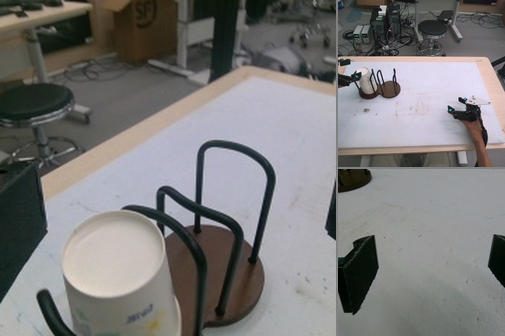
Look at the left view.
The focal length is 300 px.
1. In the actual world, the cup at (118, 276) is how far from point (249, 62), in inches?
Approx. 91.1 in.
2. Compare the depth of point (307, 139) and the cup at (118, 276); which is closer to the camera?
The cup at (118, 276).
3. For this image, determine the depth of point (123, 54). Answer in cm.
Approx. 258.4 cm.
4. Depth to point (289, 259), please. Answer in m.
Approx. 0.317 m.
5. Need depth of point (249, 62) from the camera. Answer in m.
Approx. 2.220 m.
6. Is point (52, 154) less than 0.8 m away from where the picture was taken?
No.
